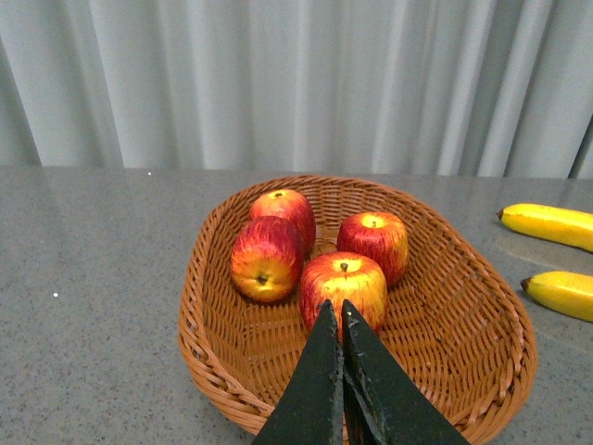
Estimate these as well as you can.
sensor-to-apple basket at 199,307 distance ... 0.246 m
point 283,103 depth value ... 0.626 m
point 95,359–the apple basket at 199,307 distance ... 0.116 m
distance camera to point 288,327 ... 0.309 m
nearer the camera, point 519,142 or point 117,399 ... point 117,399
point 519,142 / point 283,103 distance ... 0.432 m
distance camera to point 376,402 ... 0.063 m
